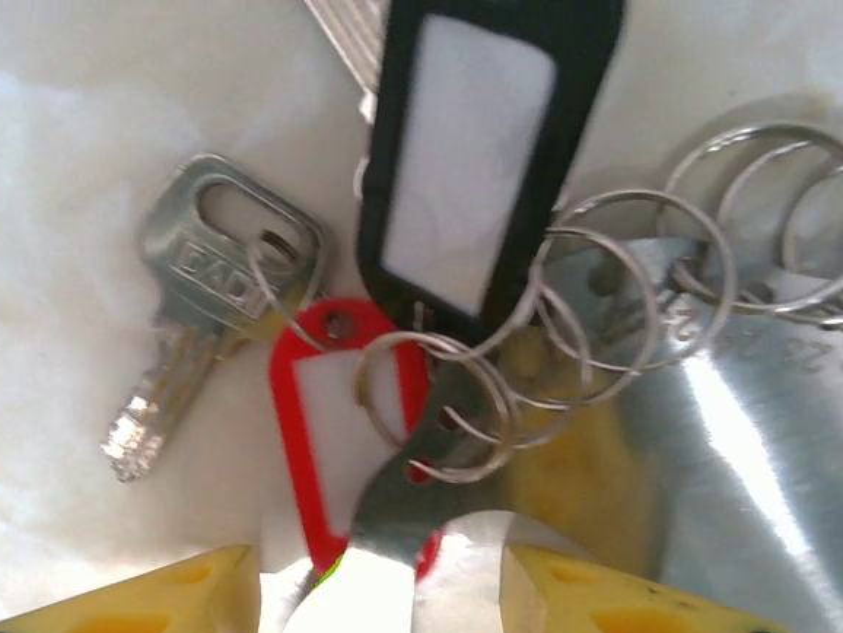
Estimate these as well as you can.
Q: Were the black tag at column 487, row 146 swapped with the silver key at column 203, row 285, would the black tag at column 487, row 146 move toward the left side of the frame?
[A] yes
[B] no
A: A
Q: If the black tag at column 487, row 146 and the red tag at column 328, row 438 are sorted by x with reverse=False, which ends up last, the red tag at column 328, row 438 or the black tag at column 487, row 146?
[A] the red tag
[B] the black tag
A: B
Q: Which side of the frame should the arm head for if it wants to touch the silver key at column 203, row 285: left or right?
[A] left
[B] right
A: A
Q: Would `dist(the black tag at column 487, row 146) > dist(the red tag at column 328, row 438)` evaluate to true, with dist measured from the camera?
[A] yes
[B] no
A: B
